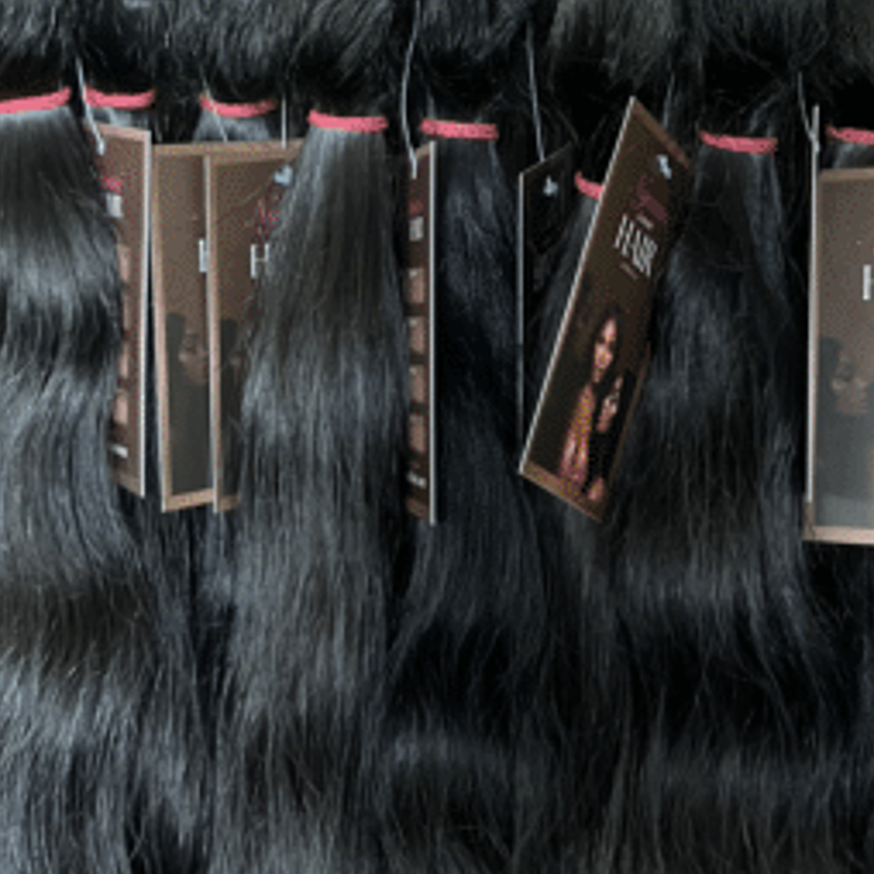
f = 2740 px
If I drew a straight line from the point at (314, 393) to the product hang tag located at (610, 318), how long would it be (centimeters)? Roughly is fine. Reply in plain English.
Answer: My estimate is 7 cm.
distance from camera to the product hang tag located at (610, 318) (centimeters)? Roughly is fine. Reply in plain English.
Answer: The depth is 63 cm.
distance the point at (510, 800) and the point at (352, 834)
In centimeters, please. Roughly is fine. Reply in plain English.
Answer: roughly 4 cm
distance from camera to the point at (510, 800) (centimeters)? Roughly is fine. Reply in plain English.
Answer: Looks like 66 cm.
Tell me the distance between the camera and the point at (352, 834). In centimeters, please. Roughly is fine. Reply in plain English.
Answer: Looks like 64 cm.
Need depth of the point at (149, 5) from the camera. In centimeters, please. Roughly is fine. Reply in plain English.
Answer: That's 66 cm.
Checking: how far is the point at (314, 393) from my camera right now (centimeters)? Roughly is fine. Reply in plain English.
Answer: Approximately 63 cm.
